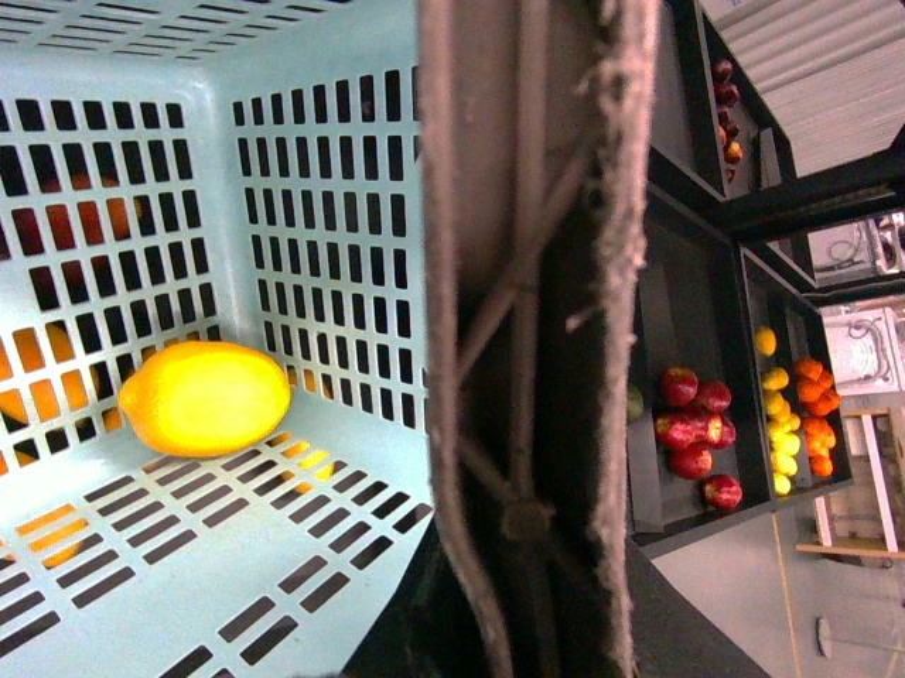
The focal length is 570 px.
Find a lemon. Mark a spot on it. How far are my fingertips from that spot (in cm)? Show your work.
Where the fingertips would meet: pixel (509, 449), depth ≈ 10.2 cm
Lemon: pixel (205, 399), depth ≈ 28.4 cm
Forward = object depth − fingertip depth = 28.4 − 10.2 = 18.2 cm
Right of the fingertips ≈ -13.5 cm
Down from the fingertips ≈ 0.8 cm
Distance = √(forward² + right² + down²) = √(18.2² + (-13.5)² + 0.8²) = 22.7 cm
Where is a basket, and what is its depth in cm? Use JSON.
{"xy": [208, 158], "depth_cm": 30.6}
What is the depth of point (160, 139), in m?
0.286
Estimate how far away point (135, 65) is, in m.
0.269
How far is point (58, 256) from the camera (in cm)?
26.2
